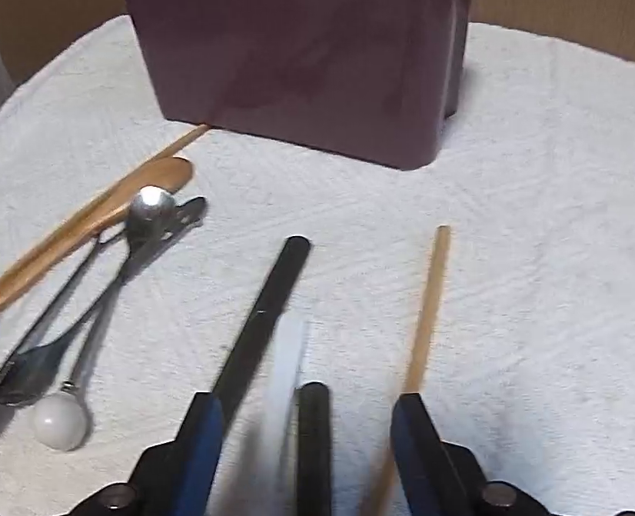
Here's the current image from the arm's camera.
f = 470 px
closer to camera: the maroon utensil caddy @ (300, 44) or the spot at pixel (462, 459)? -> The spot at pixel (462, 459) is the nearer one.
How far from the camera would you say the wooden chopstick @ (424, 314) is? Give it in cm. -> Around 18.0 centimeters.
quick check: the dark-handled utensil @ (314, 498) or the white textured cloth @ (576, 221) closer to cam? -> The dark-handled utensil is closer to the camera.
Along the optical axis, what's the offset from the spot at pixel (536, 137) to the spot at pixel (94, 44)? Give it in cm. -> That's about 15.0 centimeters.
distance camera the spot at pixel (465, 327)
Give it in cm. -> It's 17.4 centimeters away.
Depth of the spot at pixel (278, 470) from the viewer? Give it in cm. -> I'd say 14.7 centimeters.
